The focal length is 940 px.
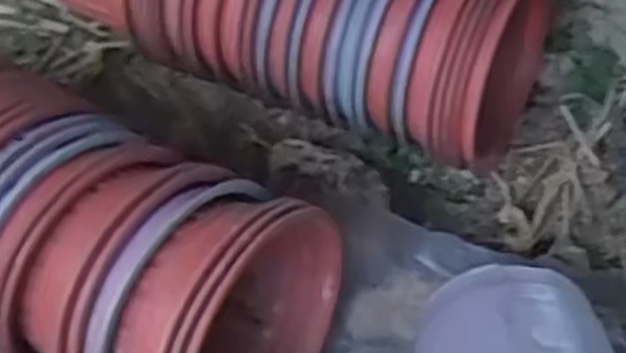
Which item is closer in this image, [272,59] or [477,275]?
[477,275]

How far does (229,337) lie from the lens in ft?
2.21

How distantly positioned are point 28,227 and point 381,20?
0.32 meters

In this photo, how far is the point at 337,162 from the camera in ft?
2.57

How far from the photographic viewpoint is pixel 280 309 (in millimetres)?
677

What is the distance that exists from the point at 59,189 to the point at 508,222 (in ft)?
1.23

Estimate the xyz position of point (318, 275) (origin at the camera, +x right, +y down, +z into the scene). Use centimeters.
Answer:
(0.4, 6.9, 66.5)

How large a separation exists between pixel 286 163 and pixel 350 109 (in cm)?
7.2

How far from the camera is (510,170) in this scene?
2.705ft

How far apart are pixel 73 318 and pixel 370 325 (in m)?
0.23

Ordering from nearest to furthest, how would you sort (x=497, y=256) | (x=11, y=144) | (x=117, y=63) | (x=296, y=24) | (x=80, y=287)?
(x=80, y=287)
(x=11, y=144)
(x=497, y=256)
(x=296, y=24)
(x=117, y=63)

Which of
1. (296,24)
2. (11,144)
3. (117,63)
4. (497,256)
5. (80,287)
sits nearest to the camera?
(80,287)

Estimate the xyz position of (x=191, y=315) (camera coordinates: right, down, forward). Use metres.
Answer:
(-0.069, 0.080, 0.545)

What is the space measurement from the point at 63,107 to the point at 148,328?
194mm

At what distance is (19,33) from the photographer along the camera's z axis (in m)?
0.99

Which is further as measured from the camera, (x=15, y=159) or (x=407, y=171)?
(x=407, y=171)

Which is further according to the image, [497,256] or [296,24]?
[296,24]

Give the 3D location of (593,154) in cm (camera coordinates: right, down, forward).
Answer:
(24.9, -2.0, 83.6)

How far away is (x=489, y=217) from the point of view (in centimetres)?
79.6

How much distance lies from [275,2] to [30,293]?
0.34 metres

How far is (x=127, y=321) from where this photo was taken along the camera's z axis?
553 mm

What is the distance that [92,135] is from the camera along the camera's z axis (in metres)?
0.63

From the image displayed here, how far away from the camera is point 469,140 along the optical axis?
768 millimetres
